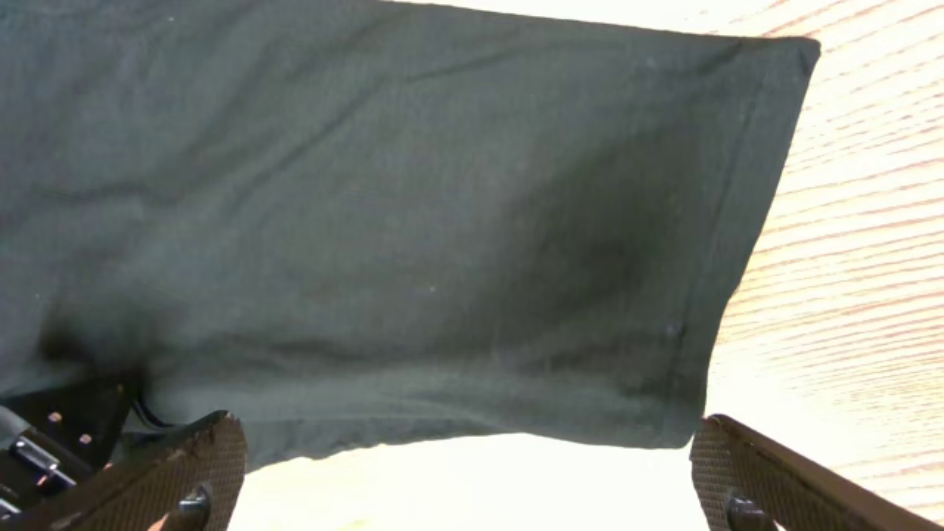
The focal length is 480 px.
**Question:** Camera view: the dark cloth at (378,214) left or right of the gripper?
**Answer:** Left.

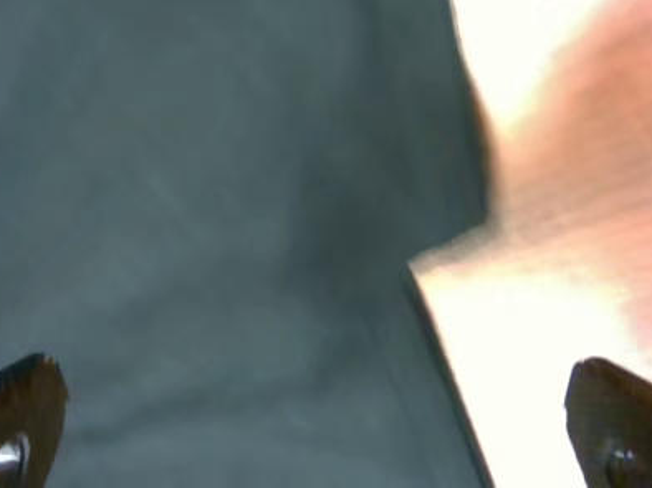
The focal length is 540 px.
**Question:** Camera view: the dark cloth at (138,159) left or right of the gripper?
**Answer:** Left.

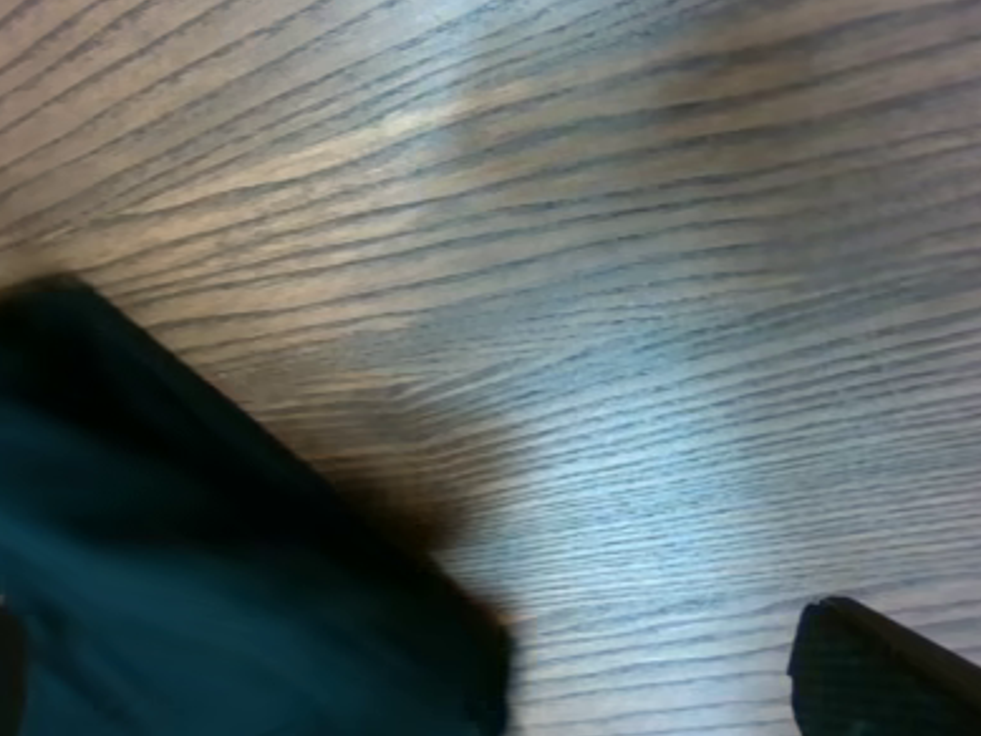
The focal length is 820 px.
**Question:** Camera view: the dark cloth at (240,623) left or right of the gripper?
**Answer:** Left.

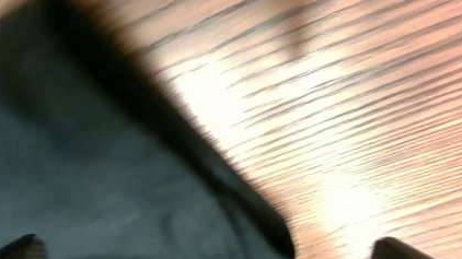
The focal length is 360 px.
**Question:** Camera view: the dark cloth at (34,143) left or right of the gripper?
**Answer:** Left.

